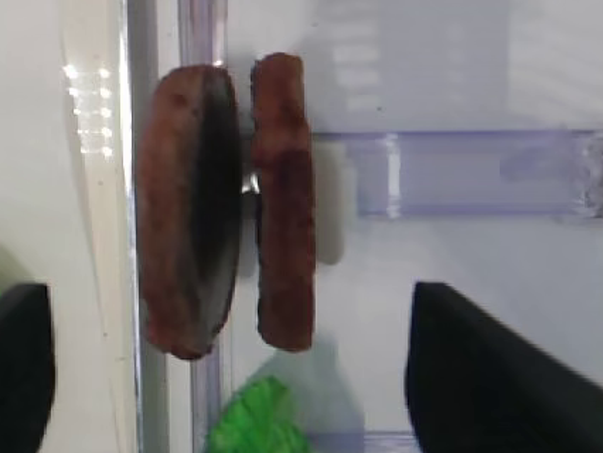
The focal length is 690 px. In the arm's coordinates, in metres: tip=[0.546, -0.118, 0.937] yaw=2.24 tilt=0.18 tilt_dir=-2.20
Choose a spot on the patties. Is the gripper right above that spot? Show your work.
Patties: at (198, 210)
Where the gripper would land: (244, 188)
Gap right in the picture: about -0.011 m
Gap up in the picture: about 0.004 m
Picture right, in the arm's axes = (cos(yaw), sin(yaw)) = (cos(2.24), sin(2.24)) = (-0.620, 0.784)
Picture up, in the arm's axes = (-sin(yaw), cos(yaw)) = (-0.784, -0.620)
Move = gap right * picture right + gap up * picture up = -0.011 * (-0.620, 0.784) + 0.004 * (-0.784, -0.620) = (0.004, -0.011) m
Goal = tip + move = (0.546, -0.118) + (0.004, -0.011) = (0.550, -0.129) m
Distance to move = sqrt(0.004^2 + (-0.011)^2) = 0.012 m
Lined up (within 0.02 m)? 0.012 < 0.02, so yes
